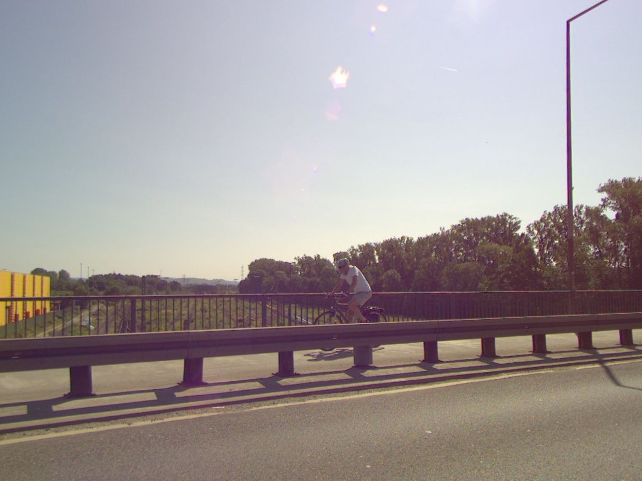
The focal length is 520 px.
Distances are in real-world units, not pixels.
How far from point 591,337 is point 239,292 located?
757 cm

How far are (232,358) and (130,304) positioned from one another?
6.74 feet

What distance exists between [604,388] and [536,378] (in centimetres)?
80

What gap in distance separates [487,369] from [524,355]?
1.45 m

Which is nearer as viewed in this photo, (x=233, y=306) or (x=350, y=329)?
(x=350, y=329)

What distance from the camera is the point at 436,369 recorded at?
742 centimetres

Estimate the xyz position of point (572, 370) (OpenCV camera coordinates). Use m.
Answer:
(3.70, 1.87, 8.03)

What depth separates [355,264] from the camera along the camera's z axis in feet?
32.7

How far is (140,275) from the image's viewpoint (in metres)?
62.8

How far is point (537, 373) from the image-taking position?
771cm

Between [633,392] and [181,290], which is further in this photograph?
[181,290]

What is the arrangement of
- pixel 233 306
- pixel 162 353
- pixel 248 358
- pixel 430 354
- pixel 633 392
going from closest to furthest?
pixel 162 353, pixel 633 392, pixel 248 358, pixel 430 354, pixel 233 306

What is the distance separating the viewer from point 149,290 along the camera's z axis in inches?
337

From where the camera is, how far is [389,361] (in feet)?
25.8

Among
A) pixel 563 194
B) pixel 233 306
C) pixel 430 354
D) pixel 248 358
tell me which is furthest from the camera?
pixel 563 194

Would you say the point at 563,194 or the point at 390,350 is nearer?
the point at 390,350

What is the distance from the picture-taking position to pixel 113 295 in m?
8.37

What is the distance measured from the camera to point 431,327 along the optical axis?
813 centimetres

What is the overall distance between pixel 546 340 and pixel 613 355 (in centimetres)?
142

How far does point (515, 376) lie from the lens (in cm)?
743

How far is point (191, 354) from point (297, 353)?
9.75ft

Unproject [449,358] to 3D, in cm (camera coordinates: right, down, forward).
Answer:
(202, 181, 840)

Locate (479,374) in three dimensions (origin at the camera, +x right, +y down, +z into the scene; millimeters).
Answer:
(2234, 1842, 7565)
